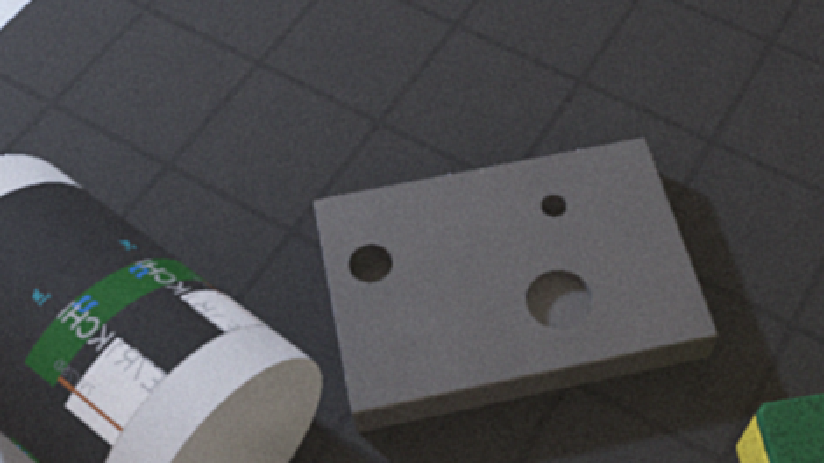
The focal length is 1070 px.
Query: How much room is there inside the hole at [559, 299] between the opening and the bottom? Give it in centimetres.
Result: 0.5 centimetres
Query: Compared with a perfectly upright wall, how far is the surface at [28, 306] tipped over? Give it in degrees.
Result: 79°
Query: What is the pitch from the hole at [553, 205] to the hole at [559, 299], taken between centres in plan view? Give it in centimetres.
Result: 3.4 centimetres
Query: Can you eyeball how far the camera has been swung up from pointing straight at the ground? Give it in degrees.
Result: 31°
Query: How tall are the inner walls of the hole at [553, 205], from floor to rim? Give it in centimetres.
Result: 0.6 centimetres
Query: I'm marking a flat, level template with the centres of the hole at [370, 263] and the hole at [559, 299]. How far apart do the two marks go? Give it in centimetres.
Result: 5.9 centimetres
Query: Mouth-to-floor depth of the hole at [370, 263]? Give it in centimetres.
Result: 0.8 centimetres
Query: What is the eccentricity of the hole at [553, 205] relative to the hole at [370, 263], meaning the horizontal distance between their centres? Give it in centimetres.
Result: 6.1 centimetres
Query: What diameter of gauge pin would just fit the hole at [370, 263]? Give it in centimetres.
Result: 1.4 centimetres
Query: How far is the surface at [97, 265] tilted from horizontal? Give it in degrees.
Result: 22°
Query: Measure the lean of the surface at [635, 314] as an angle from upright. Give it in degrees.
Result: 90°
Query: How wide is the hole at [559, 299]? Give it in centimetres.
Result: 2.0 centimetres
